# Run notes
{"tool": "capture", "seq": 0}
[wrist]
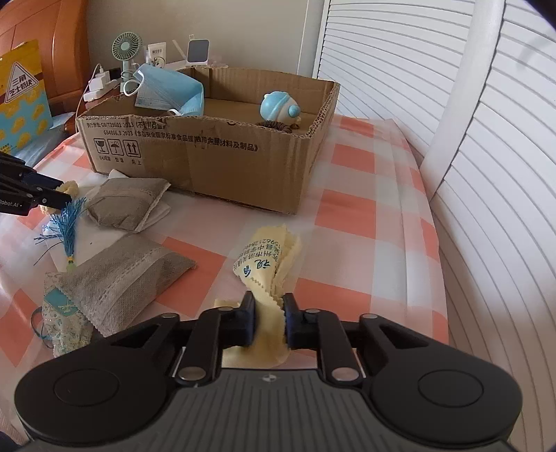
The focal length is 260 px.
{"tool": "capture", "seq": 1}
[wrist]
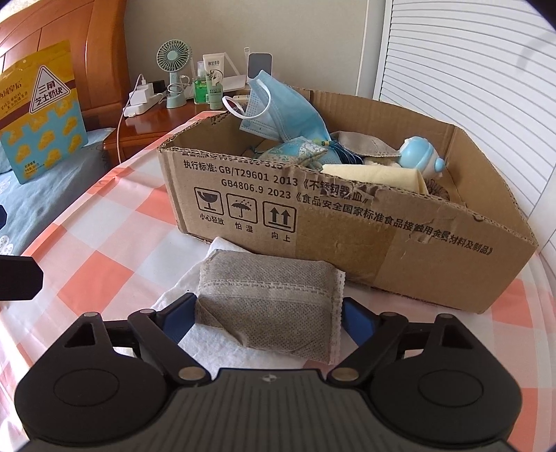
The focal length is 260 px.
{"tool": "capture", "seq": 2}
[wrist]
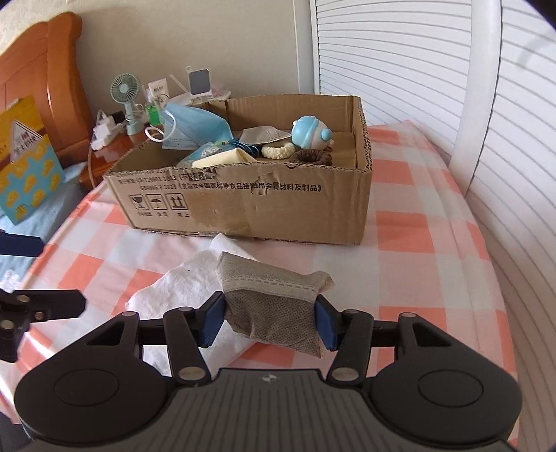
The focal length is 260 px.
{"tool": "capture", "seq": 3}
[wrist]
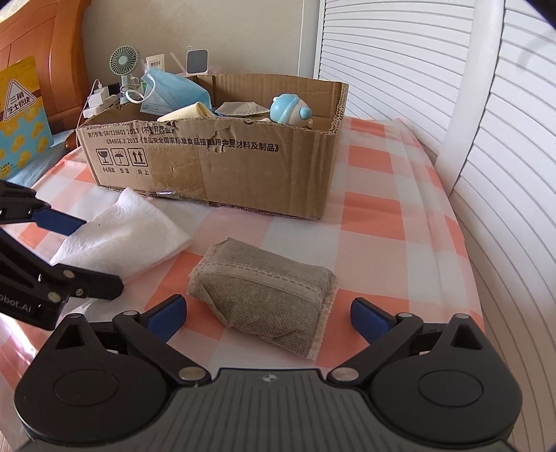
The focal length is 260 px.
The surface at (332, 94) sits 355 millimetres from the camera.
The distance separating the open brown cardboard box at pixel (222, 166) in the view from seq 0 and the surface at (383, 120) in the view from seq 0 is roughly 407 millimetres.
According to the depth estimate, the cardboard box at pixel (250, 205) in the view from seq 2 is 213 millimetres from the camera.
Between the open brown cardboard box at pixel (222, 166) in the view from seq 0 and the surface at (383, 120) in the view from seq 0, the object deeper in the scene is the surface at (383, 120) in the view from seq 0.
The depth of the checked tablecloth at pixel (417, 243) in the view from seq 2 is 220 millimetres.
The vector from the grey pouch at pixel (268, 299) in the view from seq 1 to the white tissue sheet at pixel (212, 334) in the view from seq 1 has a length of 37 millimetres.
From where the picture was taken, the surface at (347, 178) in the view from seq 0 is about 284 millimetres away.
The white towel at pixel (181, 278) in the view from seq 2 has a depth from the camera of 205 millimetres.
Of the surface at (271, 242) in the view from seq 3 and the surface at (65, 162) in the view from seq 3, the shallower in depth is the surface at (271, 242) in the view from seq 3.
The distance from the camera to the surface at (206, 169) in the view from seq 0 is 213 millimetres.
